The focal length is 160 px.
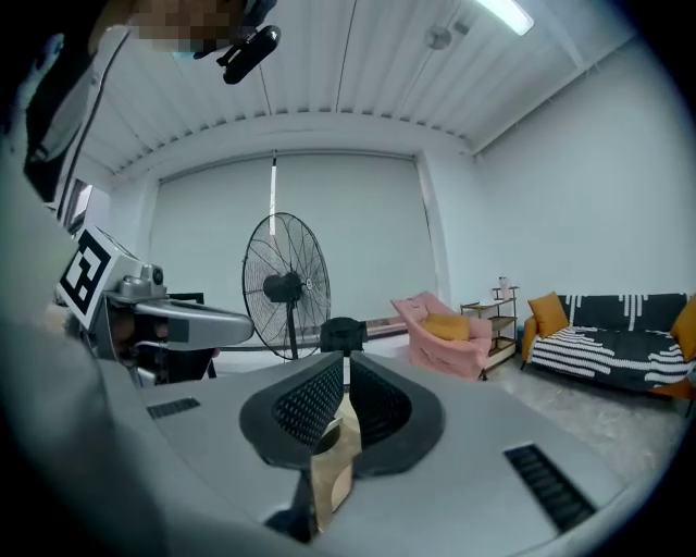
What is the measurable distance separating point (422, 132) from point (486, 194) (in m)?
1.24

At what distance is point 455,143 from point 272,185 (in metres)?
2.52

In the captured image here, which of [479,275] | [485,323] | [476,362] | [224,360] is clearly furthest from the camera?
[479,275]

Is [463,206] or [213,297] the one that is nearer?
[213,297]

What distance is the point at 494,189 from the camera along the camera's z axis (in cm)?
170.1

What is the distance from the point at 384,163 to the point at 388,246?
1.09m

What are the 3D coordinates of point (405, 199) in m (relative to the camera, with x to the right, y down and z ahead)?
(0.667, -0.878, 1.813)

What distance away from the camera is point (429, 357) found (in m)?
1.03

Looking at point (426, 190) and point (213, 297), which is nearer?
point (213, 297)

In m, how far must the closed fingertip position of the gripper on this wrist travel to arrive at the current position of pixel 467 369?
1.19

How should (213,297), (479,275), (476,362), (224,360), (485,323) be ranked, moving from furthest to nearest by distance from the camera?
1. (479,275)
2. (213,297)
3. (224,360)
4. (485,323)
5. (476,362)

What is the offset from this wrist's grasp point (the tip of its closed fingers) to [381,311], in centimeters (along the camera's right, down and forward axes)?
(34.0, 34.4, 155.9)

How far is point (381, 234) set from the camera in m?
1.73

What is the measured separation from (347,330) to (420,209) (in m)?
1.60

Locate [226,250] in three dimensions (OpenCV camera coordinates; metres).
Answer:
(-1.271, -0.235, 1.480)

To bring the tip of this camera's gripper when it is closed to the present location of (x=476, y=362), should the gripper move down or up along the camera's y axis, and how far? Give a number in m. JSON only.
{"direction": "down", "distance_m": 0.505}

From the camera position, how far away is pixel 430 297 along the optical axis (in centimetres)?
155.4

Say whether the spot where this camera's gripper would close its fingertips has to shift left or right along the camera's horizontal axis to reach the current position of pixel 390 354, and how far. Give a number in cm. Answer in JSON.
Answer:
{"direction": "right", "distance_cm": 40.3}

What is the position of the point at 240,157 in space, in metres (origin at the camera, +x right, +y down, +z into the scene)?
(-1.307, -1.406, 1.538)

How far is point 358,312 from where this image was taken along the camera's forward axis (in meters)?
1.63

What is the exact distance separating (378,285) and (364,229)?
61.3 cm

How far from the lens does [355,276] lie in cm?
165.2

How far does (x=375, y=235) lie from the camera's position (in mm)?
1719

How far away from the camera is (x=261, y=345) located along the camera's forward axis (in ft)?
5.00

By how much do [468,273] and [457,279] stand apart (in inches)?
7.32

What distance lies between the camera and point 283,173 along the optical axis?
64.01 inches
